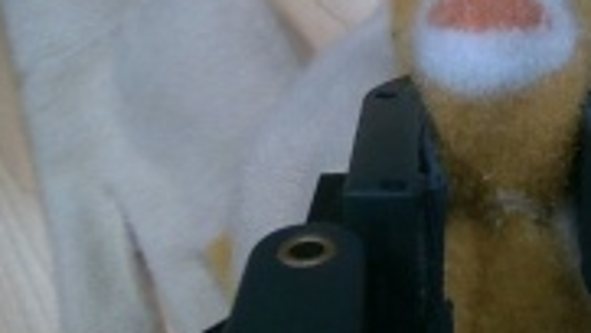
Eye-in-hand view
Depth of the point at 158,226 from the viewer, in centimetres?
23.8cm
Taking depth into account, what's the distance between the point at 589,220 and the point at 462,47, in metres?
0.028m
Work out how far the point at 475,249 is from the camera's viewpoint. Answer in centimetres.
9.4cm
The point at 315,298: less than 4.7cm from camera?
No
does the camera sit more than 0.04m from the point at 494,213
Yes
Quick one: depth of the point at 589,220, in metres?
0.086m
